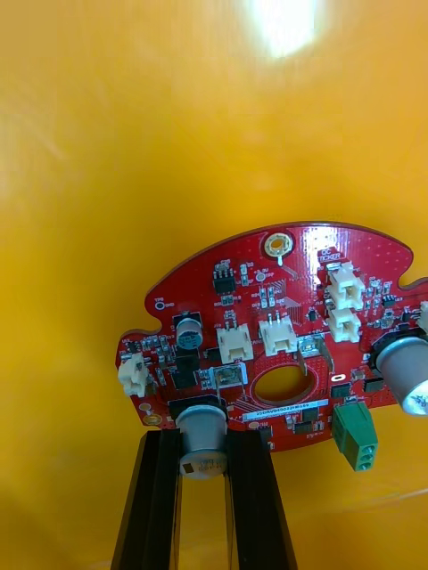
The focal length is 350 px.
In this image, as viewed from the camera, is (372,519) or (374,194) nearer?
(374,194)

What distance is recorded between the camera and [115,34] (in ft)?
0.26

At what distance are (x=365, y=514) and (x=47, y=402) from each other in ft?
0.46

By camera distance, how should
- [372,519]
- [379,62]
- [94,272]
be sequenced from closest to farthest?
1. [379,62]
2. [94,272]
3. [372,519]

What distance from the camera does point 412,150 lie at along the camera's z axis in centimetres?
9.1

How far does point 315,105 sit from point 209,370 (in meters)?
0.08

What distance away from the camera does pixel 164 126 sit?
0.09 meters

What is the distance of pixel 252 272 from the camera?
0.10 metres

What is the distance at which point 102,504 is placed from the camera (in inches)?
5.86

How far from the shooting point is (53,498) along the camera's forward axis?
147 mm

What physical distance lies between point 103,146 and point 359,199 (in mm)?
70

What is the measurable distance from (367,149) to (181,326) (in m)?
0.07

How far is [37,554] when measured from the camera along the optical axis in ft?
0.53

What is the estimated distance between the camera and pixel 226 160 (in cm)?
9.1

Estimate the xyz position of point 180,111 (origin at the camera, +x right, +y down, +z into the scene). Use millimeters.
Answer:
(-6, -41, 87)

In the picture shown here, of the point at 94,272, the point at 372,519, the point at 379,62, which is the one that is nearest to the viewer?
the point at 379,62

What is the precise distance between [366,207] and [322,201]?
13 millimetres

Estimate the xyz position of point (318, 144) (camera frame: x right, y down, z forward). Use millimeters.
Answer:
(30, -34, 91)

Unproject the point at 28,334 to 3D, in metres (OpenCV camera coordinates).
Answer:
(-0.058, 0.019, 0.114)

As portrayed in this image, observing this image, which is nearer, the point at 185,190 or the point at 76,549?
the point at 185,190

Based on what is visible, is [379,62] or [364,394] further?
[364,394]

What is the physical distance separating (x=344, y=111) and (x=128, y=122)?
55 mm

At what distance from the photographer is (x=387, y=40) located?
8.1cm
